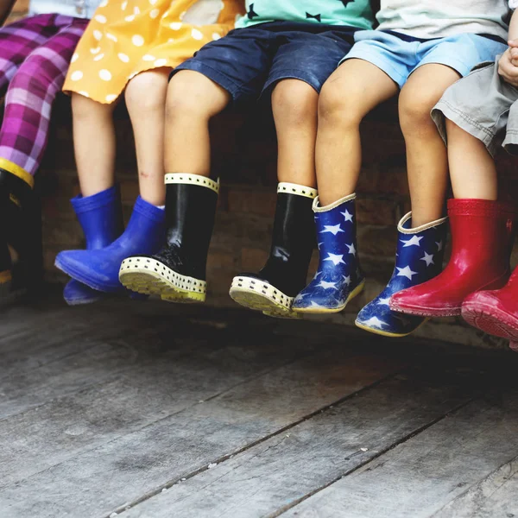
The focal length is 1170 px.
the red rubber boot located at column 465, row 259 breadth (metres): 0.09
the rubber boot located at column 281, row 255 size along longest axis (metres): 0.20
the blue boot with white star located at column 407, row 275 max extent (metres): 0.19
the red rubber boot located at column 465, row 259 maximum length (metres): 0.20
